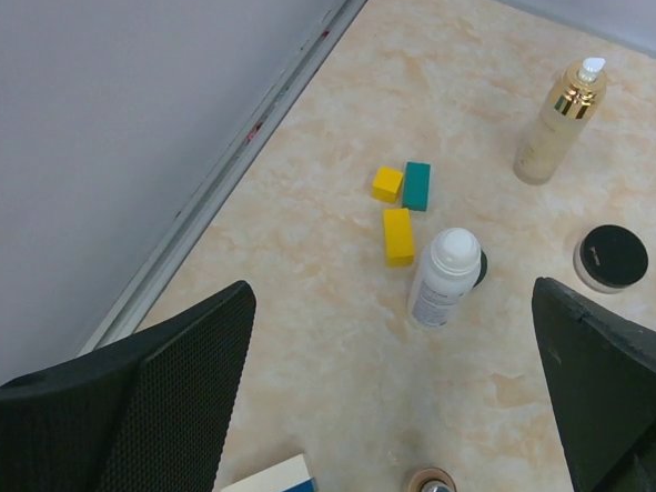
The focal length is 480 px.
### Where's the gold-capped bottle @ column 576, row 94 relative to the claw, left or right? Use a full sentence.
Measured against the claw, the gold-capped bottle @ column 576, row 94 lies right.

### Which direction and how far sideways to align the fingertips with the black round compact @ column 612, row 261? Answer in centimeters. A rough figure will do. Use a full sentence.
The lateral offset of the black round compact @ column 612, row 261 from the gripper fingertips is 21 centimeters to the right.

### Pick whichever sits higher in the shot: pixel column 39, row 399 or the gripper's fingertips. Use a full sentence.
In the shot, the gripper's fingertips appear higher than pixel column 39, row 399.

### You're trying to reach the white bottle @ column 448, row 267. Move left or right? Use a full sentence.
Aligning the TCP with the white bottle @ column 448, row 267 requires a shift to the right.

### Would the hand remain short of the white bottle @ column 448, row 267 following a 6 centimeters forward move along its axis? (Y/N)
Y

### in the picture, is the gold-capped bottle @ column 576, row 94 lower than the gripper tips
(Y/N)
N.

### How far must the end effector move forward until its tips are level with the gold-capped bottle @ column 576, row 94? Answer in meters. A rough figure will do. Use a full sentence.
Measured along the approach axis, the fingertips are short of the gold-capped bottle @ column 576, row 94 by 0.26 meters.

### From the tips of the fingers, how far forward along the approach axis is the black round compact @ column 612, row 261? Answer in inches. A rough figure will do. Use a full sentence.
For the fingertips to be even with the black round compact @ column 612, row 261, the arm must advance 7 inches.

